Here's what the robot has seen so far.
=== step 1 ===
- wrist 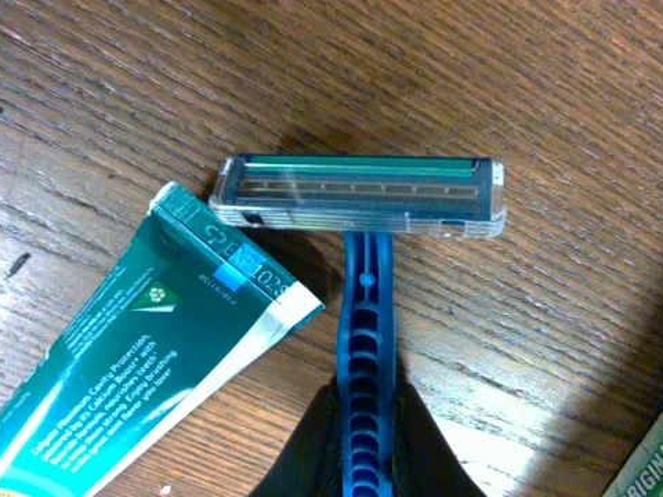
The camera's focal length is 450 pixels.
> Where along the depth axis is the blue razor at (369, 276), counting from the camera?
3.2 inches.
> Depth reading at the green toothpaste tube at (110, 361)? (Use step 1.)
3.2 inches.
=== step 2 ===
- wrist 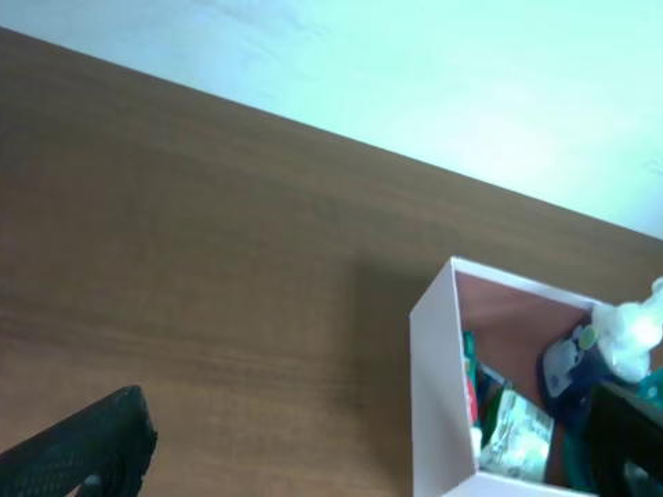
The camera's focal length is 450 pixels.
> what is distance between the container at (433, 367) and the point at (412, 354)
2.2 inches.
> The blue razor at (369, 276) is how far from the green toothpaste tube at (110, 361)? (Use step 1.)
1.9 inches.
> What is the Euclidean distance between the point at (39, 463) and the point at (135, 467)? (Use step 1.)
1.0 inches.
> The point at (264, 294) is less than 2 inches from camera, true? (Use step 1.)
Nope.
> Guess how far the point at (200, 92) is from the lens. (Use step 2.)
24.7 inches.
